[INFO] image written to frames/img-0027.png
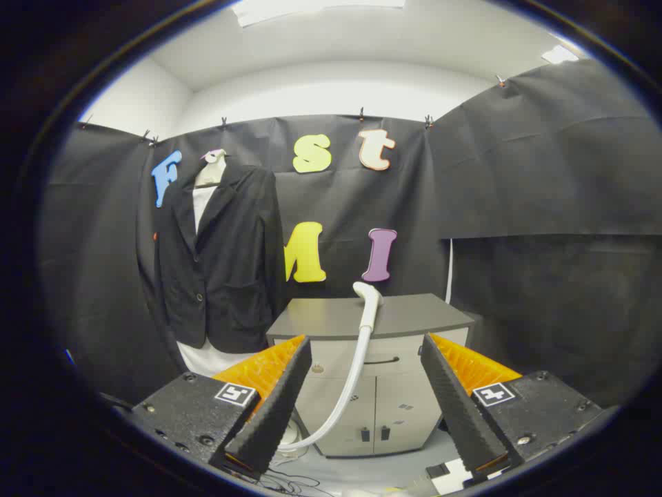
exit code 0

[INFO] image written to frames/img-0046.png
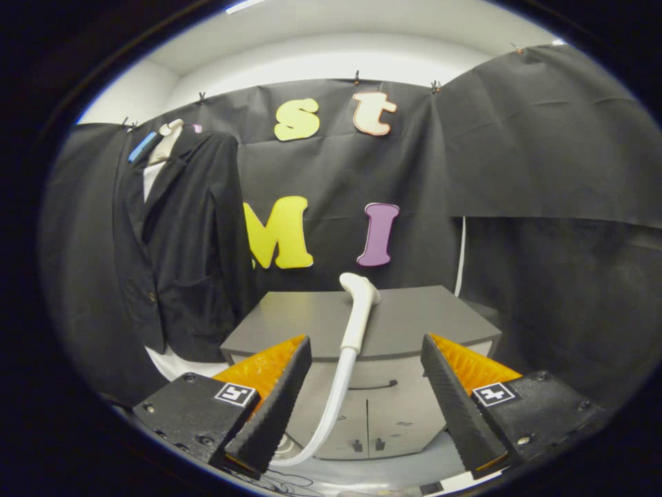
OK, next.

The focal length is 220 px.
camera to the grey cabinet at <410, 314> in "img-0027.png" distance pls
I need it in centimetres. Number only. 56.5
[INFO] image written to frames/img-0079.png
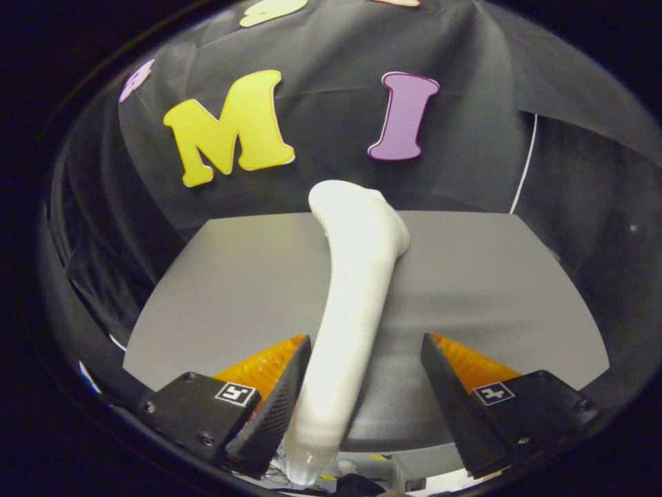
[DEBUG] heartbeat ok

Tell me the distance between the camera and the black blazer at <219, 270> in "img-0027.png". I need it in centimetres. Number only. 56.5
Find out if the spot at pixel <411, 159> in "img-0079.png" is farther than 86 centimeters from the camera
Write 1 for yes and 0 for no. 0
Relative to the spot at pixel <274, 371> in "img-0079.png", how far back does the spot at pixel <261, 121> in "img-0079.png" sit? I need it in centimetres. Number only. 33.1
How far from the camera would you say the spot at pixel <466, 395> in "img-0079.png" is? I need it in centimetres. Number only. 6.0
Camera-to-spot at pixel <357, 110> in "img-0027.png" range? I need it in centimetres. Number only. 102.1
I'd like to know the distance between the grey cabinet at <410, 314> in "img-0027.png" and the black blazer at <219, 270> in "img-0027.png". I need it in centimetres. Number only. 55.2
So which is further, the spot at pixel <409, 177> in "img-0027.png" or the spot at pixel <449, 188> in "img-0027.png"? spot at pixel <409, 177> in "img-0027.png"
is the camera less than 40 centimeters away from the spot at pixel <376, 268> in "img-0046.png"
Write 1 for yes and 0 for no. 0
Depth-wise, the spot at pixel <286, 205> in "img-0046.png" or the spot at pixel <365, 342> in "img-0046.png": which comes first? spot at pixel <365, 342> in "img-0046.png"
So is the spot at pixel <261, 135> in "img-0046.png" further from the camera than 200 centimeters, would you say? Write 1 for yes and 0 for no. 0
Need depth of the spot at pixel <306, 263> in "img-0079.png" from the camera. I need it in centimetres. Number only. 21.8
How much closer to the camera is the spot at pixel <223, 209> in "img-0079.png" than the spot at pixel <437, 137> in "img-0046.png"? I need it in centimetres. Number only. 16.3
